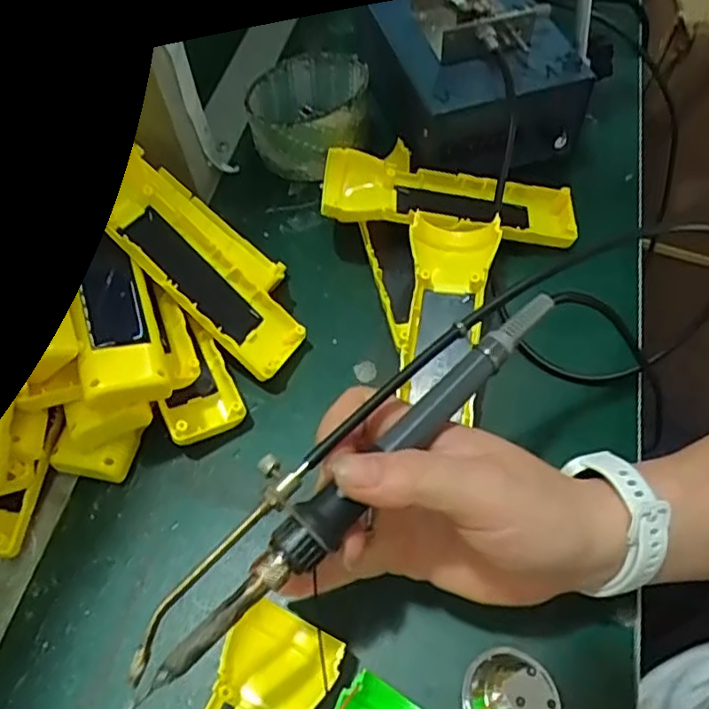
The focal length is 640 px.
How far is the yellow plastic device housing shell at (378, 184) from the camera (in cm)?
41.9
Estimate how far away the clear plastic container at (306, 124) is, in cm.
46.8
